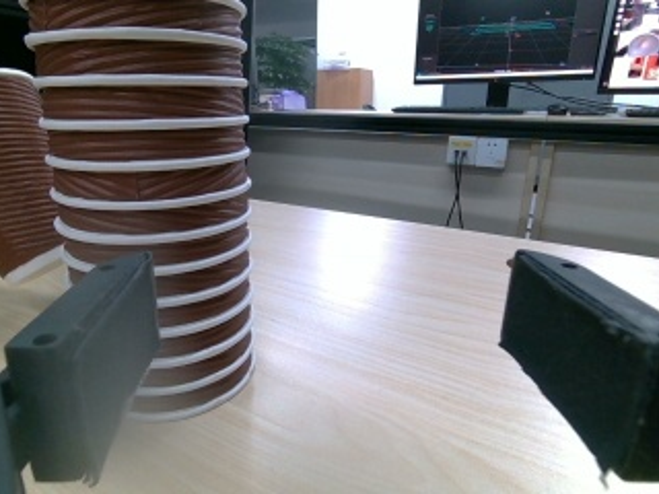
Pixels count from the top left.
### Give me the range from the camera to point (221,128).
17.7 cm

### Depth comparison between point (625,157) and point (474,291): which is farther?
Point (625,157)

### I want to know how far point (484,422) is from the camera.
20.3 cm

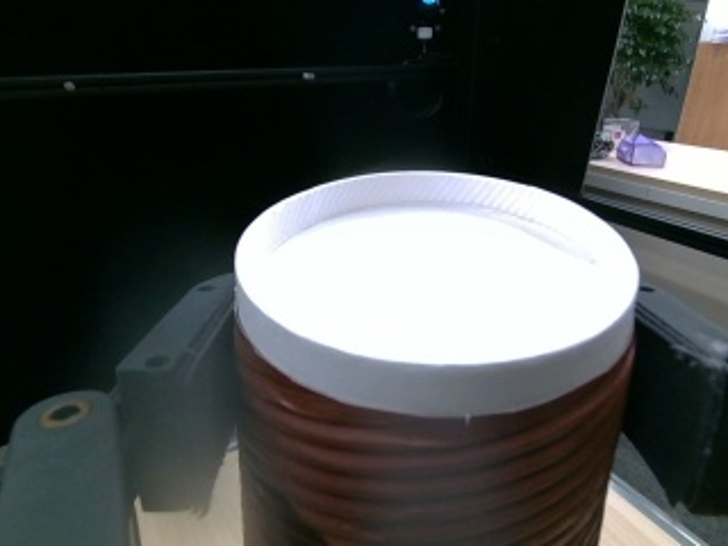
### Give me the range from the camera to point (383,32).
130.4 cm

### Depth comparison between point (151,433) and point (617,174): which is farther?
Point (617,174)

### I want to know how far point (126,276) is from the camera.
121.6 cm

